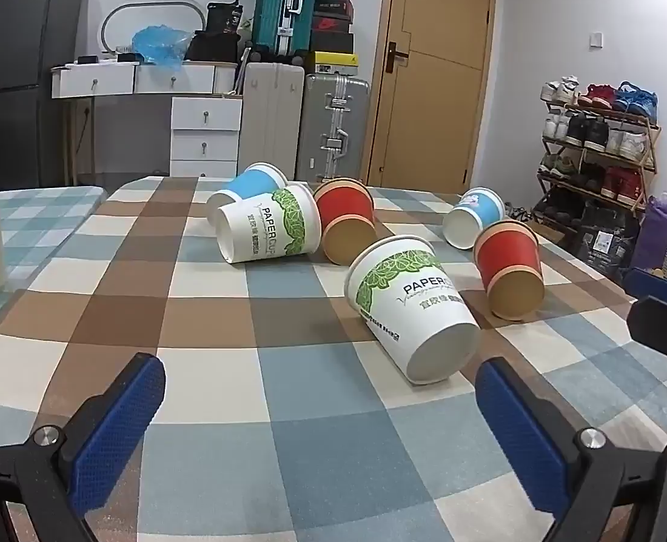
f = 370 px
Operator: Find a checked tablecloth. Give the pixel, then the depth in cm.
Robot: (220, 305), 30 centimeters
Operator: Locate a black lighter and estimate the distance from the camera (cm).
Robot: No black lighter in this image.
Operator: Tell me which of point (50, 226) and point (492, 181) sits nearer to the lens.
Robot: point (50, 226)
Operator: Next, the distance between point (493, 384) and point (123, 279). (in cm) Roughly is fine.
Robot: 32
